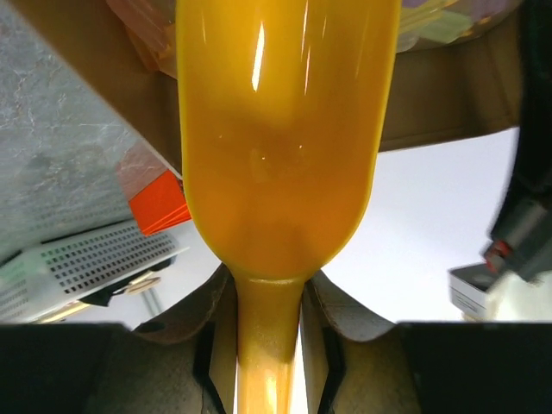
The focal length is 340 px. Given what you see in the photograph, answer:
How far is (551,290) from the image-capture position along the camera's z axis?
18.2cm

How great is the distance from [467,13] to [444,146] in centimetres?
44.8

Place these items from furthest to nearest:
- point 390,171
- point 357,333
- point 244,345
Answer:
1. point 390,171
2. point 244,345
3. point 357,333

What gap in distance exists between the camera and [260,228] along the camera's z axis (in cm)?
9.8

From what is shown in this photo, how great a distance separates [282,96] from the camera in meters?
0.083

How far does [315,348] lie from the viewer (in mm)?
84

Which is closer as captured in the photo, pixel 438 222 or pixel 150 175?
pixel 150 175

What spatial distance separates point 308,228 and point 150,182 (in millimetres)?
415

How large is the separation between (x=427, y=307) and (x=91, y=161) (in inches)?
23.92

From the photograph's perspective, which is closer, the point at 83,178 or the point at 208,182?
the point at 208,182

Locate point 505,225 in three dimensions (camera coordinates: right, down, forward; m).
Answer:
(0.113, 0.009, 0.163)

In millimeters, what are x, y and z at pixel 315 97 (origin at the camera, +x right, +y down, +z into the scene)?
(10, -27, 83)

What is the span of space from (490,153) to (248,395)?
0.578m

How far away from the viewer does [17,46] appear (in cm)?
13.6

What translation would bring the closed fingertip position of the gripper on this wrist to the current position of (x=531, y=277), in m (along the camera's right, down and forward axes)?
(0.121, 0.011, 0.005)

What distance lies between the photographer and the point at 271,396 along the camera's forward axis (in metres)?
0.118

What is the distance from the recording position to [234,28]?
7.4cm

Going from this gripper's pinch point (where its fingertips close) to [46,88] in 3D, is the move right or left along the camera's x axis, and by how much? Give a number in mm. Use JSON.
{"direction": "left", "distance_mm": 115}

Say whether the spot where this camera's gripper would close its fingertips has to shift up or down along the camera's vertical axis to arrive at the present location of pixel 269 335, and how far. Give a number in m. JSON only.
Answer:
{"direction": "down", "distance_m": 0.023}

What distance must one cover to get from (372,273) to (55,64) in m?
0.621

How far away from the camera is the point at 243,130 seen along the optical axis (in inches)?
3.41

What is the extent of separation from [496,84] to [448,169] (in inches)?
17.03

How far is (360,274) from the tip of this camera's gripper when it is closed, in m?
0.566

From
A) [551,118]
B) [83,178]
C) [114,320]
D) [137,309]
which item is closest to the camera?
[551,118]

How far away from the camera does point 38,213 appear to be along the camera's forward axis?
0.375m

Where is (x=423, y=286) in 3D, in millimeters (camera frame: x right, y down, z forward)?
(279, 148, 629)

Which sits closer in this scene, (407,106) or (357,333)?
(357,333)
